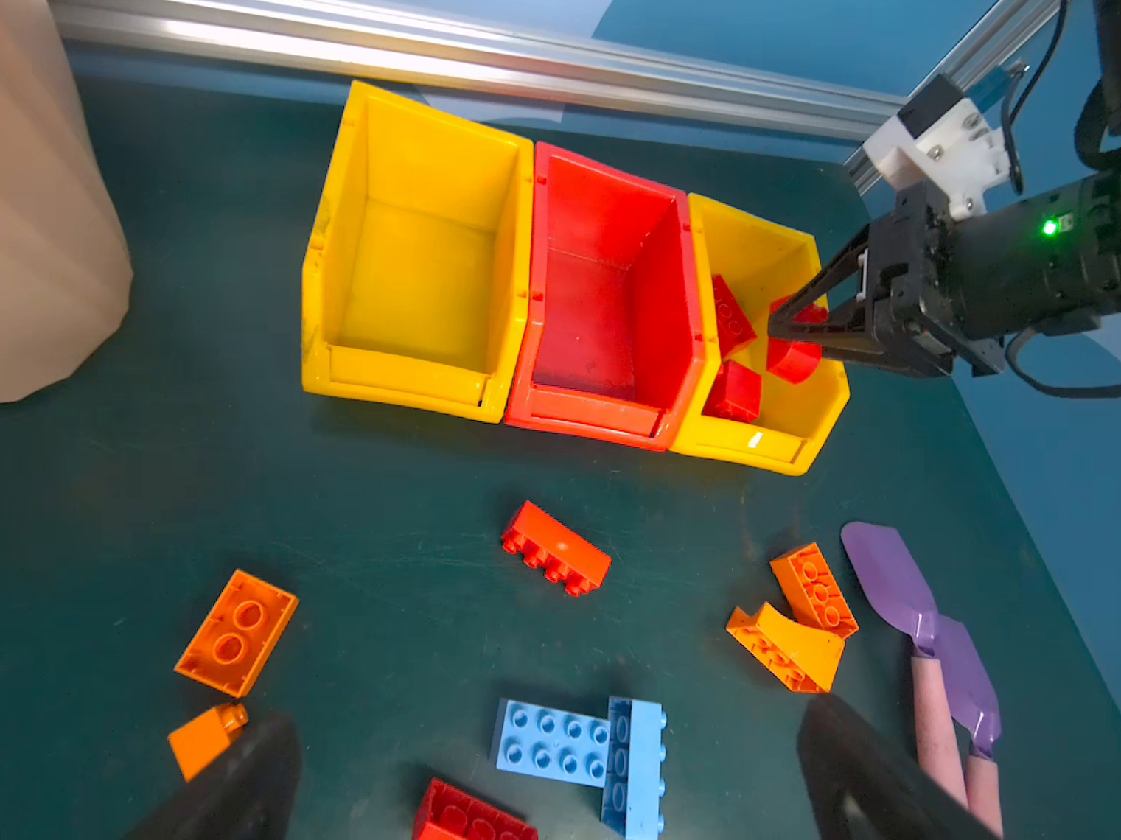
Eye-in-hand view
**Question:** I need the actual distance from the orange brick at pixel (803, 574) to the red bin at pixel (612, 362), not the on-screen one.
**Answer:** ~20.3 cm

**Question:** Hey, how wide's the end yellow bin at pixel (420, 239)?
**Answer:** ~12.0 cm

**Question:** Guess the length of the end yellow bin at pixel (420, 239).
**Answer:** ~18.2 cm

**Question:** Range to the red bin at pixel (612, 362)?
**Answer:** ~38.9 cm

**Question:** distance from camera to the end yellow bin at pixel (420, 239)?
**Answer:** ~37.1 cm

